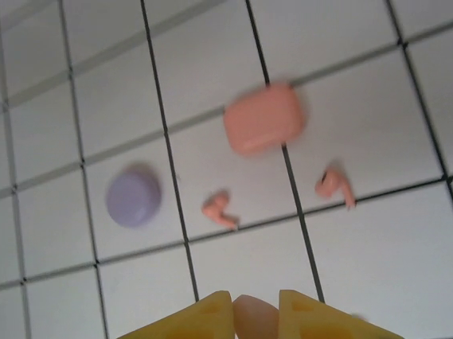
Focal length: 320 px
After rotating this photo by 360 degrees, is the salmon-pink earbud at x=256, y=328 to the right or left of the round purple disc? Format: JSON
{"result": "right"}
To move the round purple disc onto the spot of the salmon-pink earbud at x=256, y=328 by the shortest path, which way does it go in the image, right or left? Format: JSON
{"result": "right"}
Suppose we store range-from-camera for the round purple disc and the salmon-pink earbud at x=256, y=328. Which gets the minimum of the two ranges, the round purple disc or the salmon-pink earbud at x=256, y=328? Format: JSON
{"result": "the salmon-pink earbud"}
